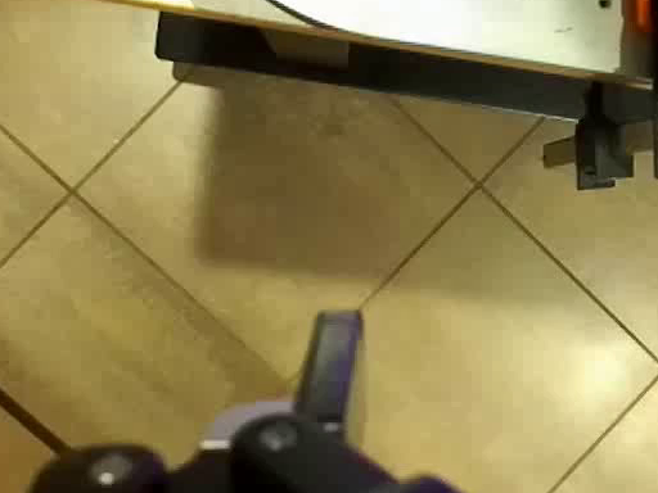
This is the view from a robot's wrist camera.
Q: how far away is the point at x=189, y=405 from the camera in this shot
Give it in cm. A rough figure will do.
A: 123 centimetres
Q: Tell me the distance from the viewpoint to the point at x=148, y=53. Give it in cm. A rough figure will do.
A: 120 centimetres
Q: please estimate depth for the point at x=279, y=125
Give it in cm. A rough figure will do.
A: 121 centimetres
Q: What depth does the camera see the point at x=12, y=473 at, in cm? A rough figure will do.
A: 101 centimetres
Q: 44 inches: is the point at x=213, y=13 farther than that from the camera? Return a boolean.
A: false
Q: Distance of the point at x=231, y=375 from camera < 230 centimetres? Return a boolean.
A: true
